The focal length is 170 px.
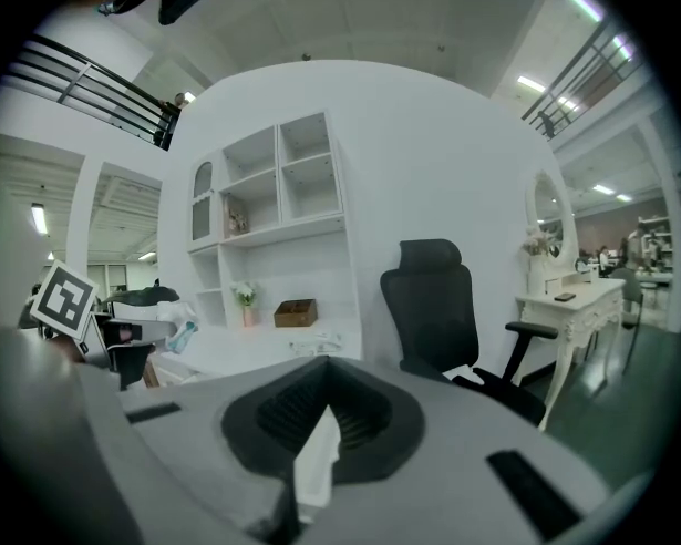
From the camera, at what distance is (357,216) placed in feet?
2.946

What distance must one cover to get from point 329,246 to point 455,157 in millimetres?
969

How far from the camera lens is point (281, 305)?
882 millimetres

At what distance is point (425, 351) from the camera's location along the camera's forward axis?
691 mm

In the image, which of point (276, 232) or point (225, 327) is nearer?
point (276, 232)

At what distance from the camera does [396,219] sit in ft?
2.861

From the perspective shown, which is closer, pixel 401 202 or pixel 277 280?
pixel 401 202

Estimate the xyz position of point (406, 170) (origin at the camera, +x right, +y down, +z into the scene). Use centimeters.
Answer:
(38.5, -59.4, 85.3)

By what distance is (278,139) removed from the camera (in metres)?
0.713

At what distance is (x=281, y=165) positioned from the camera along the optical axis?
721 millimetres

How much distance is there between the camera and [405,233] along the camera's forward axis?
2.849ft

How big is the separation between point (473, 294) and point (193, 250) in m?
1.651

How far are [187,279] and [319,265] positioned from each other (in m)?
1.092

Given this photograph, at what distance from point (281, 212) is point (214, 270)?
685mm

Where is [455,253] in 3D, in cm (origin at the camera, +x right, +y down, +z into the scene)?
(58.3, -10.1, 75.3)

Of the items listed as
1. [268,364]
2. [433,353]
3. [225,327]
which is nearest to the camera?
[268,364]

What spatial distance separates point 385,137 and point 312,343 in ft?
3.832

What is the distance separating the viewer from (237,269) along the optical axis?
2.933 ft

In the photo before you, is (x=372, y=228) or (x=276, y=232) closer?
(x=276, y=232)

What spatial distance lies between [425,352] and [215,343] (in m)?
0.978

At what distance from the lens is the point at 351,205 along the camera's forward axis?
0.900m

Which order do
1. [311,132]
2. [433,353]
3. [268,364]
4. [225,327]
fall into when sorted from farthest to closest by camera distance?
[225,327], [311,132], [433,353], [268,364]

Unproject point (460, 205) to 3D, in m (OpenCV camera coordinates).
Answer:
(0.692, -0.391, 0.821)
